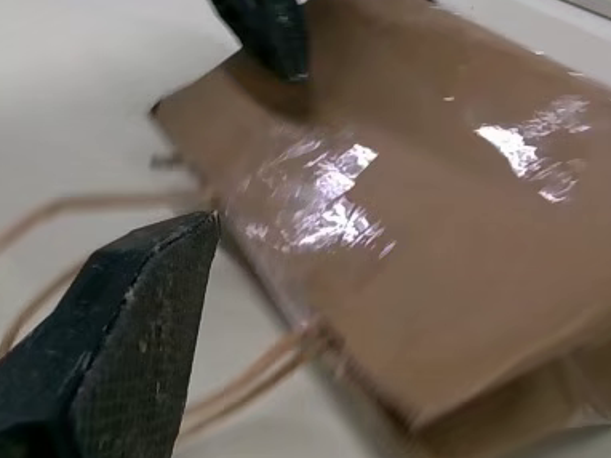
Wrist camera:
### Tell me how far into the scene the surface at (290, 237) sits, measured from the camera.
234 mm

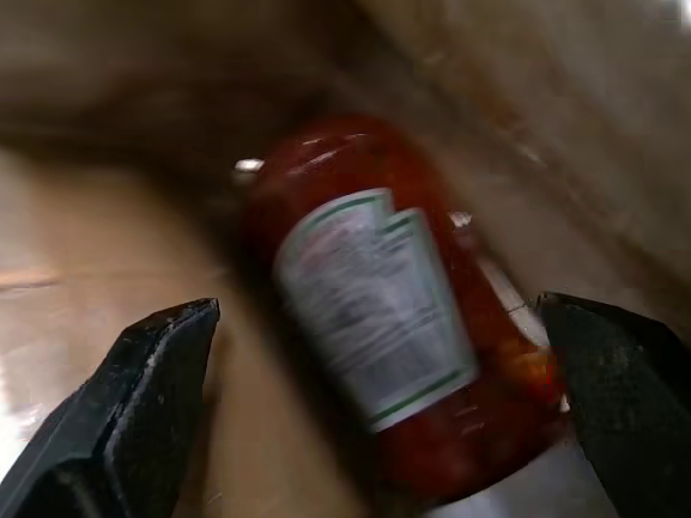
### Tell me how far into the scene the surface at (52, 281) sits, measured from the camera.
96 mm

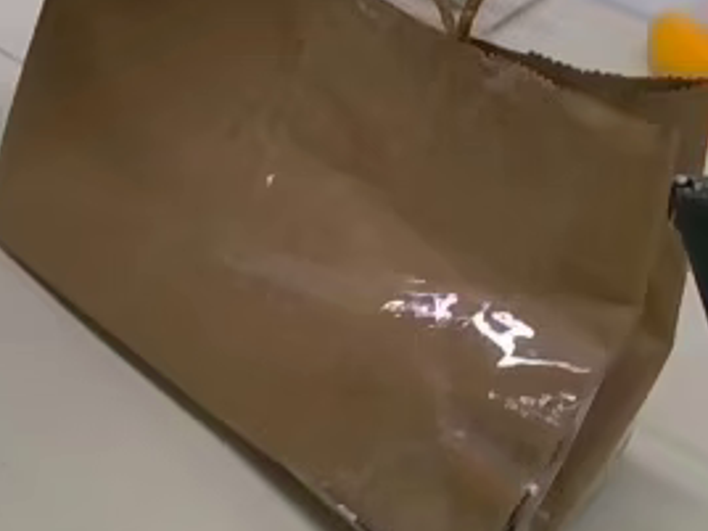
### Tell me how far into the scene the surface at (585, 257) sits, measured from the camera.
257 mm

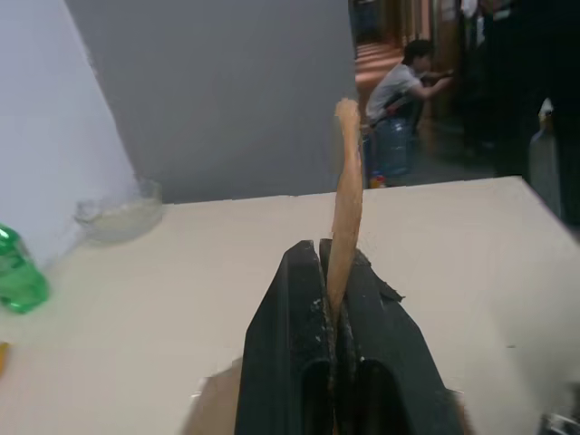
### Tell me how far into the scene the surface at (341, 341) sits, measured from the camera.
62 mm

